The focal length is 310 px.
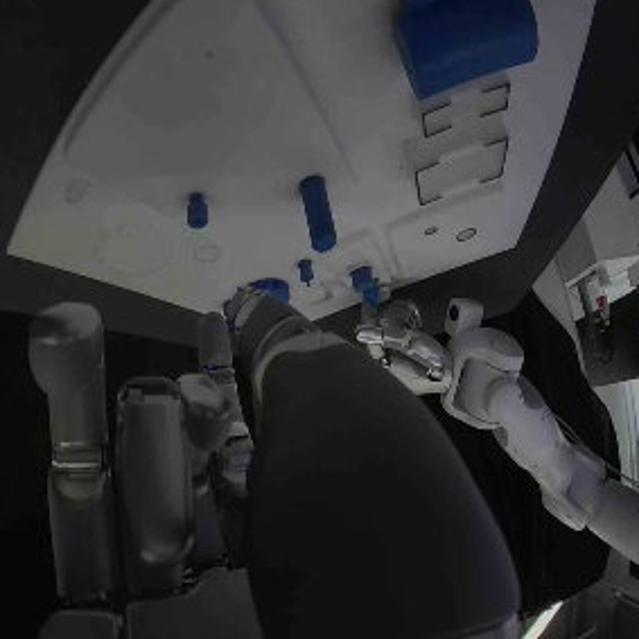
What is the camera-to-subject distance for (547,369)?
130.4cm

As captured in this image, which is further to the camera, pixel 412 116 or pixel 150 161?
pixel 412 116

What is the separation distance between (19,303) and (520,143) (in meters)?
0.45

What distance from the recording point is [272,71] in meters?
0.12

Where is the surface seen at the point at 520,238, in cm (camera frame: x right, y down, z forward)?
(26.4, -9.3, 35.6)

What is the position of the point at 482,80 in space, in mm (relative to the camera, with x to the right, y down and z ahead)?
(91, -108, 142)

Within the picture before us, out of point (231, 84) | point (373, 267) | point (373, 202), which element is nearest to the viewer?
point (231, 84)

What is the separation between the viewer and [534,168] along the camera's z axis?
0.23m

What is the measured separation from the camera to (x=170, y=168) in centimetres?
14.5

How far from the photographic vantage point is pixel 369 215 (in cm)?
25.9

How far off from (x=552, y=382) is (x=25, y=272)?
179.7cm

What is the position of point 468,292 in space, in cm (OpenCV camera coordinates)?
(26.9, -4.5, 52.2)

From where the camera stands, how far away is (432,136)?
0.567 feet

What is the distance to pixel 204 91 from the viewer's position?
0.381ft

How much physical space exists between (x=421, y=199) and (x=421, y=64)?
0.11 m

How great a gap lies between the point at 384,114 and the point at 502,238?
0.25 metres

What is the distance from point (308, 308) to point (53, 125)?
0.33 m

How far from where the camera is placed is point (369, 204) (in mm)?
245

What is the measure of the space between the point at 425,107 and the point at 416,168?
0.04 metres

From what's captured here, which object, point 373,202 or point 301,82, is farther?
point 373,202

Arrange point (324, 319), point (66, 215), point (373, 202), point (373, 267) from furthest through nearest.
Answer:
point (324, 319) → point (373, 267) → point (373, 202) → point (66, 215)

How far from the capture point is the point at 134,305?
0.29m

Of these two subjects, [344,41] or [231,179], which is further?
[231,179]
